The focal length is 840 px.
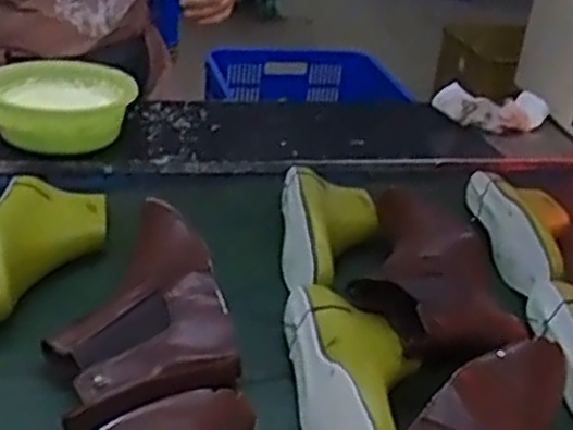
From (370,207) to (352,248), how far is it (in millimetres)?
93

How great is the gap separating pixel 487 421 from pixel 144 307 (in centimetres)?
31.9

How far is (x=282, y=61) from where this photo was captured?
2.062 m

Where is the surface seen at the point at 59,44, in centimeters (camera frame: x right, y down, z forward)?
(-33.0, -24.8, 123.6)

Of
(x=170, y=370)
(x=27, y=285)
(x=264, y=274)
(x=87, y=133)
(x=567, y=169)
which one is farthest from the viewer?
(x=567, y=169)

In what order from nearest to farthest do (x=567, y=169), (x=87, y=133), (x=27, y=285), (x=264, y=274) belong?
(x=27, y=285) → (x=264, y=274) → (x=87, y=133) → (x=567, y=169)

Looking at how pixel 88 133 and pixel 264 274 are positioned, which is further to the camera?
pixel 88 133

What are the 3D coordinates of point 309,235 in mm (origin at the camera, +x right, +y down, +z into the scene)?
(24, 22, 886)

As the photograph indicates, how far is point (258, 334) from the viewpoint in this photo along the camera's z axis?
0.827 meters

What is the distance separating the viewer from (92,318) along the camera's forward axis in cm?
79.6

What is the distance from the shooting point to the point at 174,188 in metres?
1.065

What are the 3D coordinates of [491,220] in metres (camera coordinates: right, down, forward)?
(0.262, 0.007, 1.062)

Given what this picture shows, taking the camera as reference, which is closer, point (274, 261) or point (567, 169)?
point (274, 261)

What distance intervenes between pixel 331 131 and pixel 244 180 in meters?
0.206

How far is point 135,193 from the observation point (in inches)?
41.31

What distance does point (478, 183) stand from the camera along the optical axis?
1.109m

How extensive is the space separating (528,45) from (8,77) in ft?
2.856

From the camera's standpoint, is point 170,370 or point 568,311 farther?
point 568,311

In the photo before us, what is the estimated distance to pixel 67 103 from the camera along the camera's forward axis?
1.116 m

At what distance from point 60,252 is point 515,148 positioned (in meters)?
0.726

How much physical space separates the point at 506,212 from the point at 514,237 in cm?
4.6

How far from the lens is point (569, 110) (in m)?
1.340

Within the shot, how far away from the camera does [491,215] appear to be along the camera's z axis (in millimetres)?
1067
